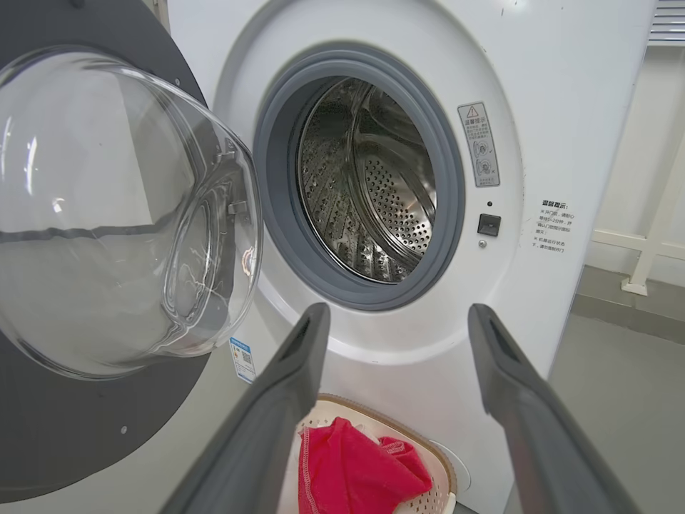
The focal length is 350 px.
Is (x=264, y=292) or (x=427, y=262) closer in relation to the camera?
(x=427, y=262)

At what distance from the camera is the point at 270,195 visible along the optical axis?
54.8cm

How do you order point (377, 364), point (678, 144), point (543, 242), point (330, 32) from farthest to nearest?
point (678, 144), point (377, 364), point (330, 32), point (543, 242)

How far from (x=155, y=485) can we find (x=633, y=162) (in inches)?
53.67

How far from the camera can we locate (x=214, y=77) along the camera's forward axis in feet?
1.654

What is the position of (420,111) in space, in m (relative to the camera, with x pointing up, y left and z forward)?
(0.151, -0.081, 0.355)

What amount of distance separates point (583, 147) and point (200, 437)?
0.742m

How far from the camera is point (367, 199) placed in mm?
809

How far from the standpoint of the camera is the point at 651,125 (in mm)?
863

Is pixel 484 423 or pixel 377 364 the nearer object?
pixel 484 423

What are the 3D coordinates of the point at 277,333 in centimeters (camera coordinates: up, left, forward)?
(-13.2, 11.0, 62.5)

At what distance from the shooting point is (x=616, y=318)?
92.0 centimetres

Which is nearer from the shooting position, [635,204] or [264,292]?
[264,292]

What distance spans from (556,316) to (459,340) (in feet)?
0.376

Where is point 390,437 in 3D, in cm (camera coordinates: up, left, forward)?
(-26.4, -7.0, 50.5)

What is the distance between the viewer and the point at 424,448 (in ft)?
1.549

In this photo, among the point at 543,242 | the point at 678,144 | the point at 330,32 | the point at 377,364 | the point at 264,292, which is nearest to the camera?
the point at 543,242

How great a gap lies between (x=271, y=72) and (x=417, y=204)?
404mm

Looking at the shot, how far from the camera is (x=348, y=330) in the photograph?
1.787 feet

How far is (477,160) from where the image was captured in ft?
1.114

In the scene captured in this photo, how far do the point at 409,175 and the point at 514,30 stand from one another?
18.35 inches

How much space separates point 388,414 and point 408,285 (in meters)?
0.216

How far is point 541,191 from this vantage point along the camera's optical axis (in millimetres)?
296
